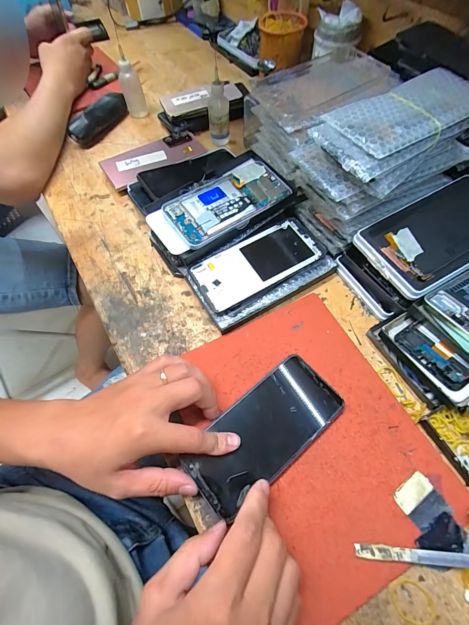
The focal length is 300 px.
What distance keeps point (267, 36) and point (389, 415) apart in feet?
2.028

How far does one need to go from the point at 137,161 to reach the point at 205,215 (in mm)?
196

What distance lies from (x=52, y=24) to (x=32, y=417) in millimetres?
720

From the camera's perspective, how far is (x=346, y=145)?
0.294 meters

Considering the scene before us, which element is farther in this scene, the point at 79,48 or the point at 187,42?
the point at 187,42

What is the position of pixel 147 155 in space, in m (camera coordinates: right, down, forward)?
(-0.139, -0.249, 0.477)

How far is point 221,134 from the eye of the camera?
19.54 inches

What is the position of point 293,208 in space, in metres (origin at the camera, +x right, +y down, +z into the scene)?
(0.083, -0.145, 0.420)

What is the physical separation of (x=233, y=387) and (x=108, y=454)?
0.421 feet

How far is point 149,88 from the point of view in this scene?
601 mm

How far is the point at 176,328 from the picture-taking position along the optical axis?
13.82 inches

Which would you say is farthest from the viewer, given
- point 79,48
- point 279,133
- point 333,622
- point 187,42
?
point 187,42

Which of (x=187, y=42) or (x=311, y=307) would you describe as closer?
(x=311, y=307)

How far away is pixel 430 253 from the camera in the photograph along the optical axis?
0.330 meters

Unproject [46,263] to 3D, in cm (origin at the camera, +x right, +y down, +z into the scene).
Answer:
(-39.8, -10.4, 63.8)

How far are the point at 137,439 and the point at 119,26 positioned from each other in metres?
0.963

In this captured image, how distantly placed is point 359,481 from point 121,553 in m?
0.265

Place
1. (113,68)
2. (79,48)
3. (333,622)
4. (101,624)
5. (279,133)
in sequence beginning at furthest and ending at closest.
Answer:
(113,68) → (79,48) → (279,133) → (101,624) → (333,622)

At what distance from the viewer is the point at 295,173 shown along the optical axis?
14.61 inches

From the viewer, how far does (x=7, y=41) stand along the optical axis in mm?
721

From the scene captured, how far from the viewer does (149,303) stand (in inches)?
14.53

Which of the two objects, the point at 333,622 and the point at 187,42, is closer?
the point at 333,622

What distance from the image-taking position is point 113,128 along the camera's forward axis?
0.539m
